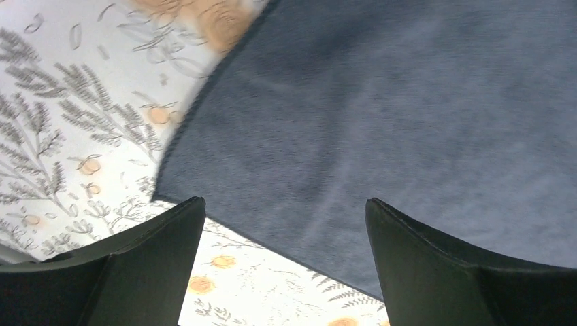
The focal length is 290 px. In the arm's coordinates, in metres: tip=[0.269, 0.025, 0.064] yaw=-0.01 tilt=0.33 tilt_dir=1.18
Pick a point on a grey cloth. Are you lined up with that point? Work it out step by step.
Grey cloth: pixel (397, 101)
Where the gripper would land: (275, 148)
Gap right in the image ≈ 0.082 m
Gap up in the image ≈ 0.030 m
Image right, in the arm's axes = (cos(yaw), sin(yaw)) = (cos(-0.01), sin(-0.01)) = (1.000, -0.010)
Image up, in the arm's axes = (-sin(yaw), cos(yaw)) = (0.010, 1.000)
Move = gap right × image right + gap up × image up = 0.082 × (1.000, -0.010) + 0.030 × (0.010, 1.000) = (0.082, 0.029) m
Goal = tip + move = (0.269, 0.025) + (0.082, 0.029) = (0.351, 0.054) m
Length of the move = √(0.082² + 0.029²) = 0.087 m
Lined up (within 0.02 m)? 0.087 ≥ 0.02, so no
